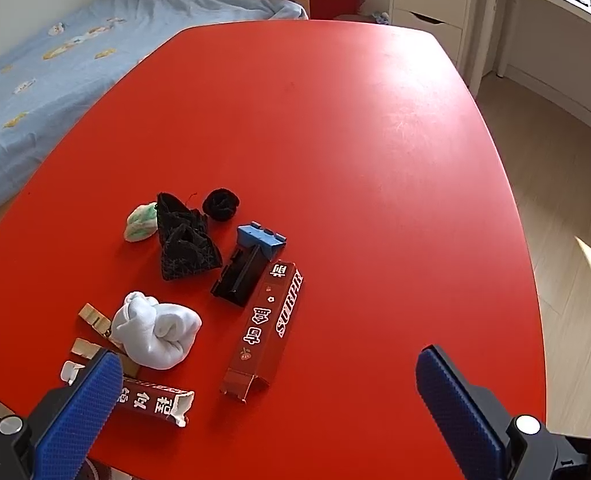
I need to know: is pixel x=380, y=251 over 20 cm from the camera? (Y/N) Y
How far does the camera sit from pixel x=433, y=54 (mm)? 489 mm
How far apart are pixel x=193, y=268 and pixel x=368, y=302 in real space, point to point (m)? 0.121 m
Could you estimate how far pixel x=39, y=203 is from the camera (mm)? 309 mm
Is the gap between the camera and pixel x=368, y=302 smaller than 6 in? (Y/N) N
